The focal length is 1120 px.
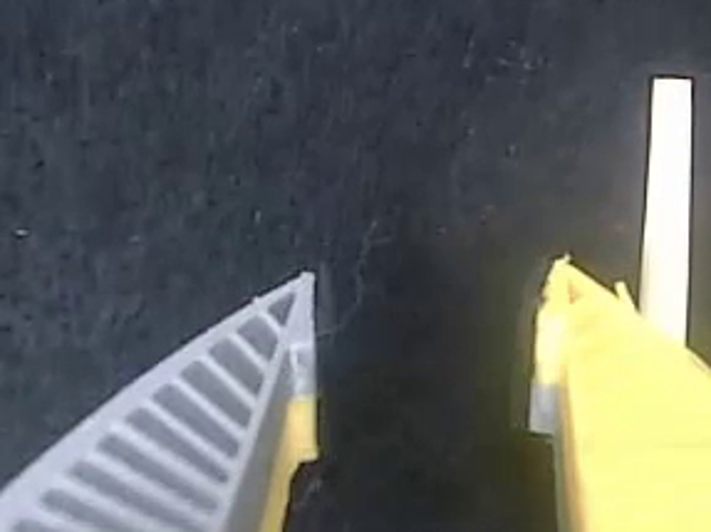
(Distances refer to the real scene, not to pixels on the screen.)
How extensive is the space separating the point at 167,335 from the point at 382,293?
26mm

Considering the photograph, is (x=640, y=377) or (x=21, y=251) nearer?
(x=640, y=377)

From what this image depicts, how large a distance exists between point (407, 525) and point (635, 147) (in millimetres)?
54

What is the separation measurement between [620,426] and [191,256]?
56 mm

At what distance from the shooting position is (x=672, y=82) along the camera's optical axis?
13.2 centimetres

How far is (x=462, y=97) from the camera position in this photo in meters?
0.13

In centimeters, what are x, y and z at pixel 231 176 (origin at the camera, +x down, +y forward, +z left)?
(-1.0, 13.3, 1.4)

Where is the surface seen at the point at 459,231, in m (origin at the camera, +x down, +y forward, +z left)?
(-0.004, 0.134, -0.012)

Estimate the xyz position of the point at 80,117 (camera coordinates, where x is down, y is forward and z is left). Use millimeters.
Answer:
(-17, 131, 31)

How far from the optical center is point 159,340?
5.34 inches

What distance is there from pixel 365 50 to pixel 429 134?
1.3cm

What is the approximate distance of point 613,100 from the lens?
0.13 metres

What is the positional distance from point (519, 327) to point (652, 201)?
0.02m

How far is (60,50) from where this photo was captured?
129mm

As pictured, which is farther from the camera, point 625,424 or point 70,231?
point 70,231

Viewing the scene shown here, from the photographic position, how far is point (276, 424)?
10.8cm

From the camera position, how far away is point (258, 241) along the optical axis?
134mm

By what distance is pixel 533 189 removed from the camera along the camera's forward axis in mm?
134

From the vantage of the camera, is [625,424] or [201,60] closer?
[625,424]

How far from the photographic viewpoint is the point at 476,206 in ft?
0.44
